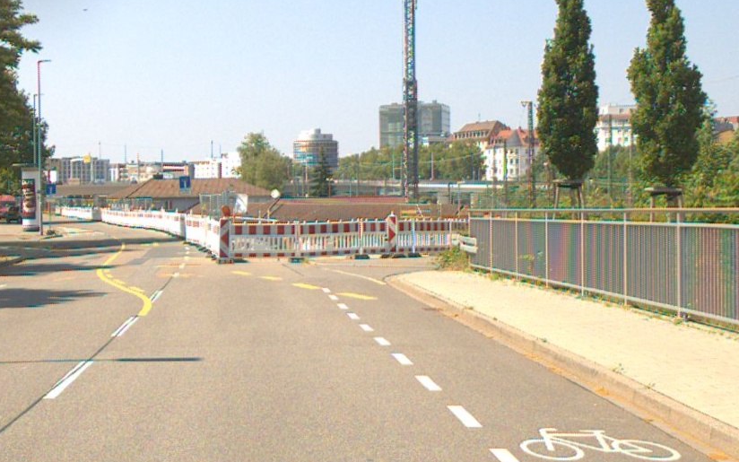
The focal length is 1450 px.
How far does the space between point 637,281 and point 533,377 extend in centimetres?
692

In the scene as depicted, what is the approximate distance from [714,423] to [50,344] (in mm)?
9152

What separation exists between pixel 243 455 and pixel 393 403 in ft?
8.91

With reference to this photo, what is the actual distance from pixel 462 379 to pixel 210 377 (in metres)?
2.33

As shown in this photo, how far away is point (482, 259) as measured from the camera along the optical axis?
31.4m

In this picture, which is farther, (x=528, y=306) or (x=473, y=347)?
(x=528, y=306)

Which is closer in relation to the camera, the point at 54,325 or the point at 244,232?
the point at 54,325

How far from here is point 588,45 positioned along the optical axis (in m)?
32.5

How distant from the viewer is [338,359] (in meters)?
14.9

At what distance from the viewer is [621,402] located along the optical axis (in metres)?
11.8

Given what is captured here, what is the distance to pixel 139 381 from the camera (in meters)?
13.1

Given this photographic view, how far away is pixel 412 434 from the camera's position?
10120 millimetres

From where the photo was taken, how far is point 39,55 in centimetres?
6921

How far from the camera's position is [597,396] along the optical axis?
12.2m

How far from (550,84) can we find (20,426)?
23359mm

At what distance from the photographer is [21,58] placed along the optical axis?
67.3 meters

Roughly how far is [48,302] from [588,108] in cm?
1350

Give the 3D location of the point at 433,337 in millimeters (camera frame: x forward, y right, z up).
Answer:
(17506, 759, -1223)

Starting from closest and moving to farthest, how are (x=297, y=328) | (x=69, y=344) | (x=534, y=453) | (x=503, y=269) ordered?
(x=534, y=453)
(x=69, y=344)
(x=297, y=328)
(x=503, y=269)

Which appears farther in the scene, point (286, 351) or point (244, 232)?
point (244, 232)

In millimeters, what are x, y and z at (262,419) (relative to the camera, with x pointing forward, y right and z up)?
(10698, -794, -1326)

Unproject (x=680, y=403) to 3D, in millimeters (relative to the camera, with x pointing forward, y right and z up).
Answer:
(11050, 2324, -1228)

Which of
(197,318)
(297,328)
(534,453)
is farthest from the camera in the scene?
(197,318)
